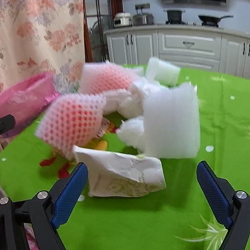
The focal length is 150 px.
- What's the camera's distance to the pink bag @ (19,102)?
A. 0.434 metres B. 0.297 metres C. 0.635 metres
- B.
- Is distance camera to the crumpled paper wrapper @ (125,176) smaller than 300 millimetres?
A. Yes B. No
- A.
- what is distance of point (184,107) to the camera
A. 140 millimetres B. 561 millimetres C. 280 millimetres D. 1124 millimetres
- A.
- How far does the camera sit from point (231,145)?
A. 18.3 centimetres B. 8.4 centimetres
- A.
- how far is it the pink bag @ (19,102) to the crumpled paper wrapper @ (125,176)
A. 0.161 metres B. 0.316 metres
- B.
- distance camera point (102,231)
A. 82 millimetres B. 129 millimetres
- B.
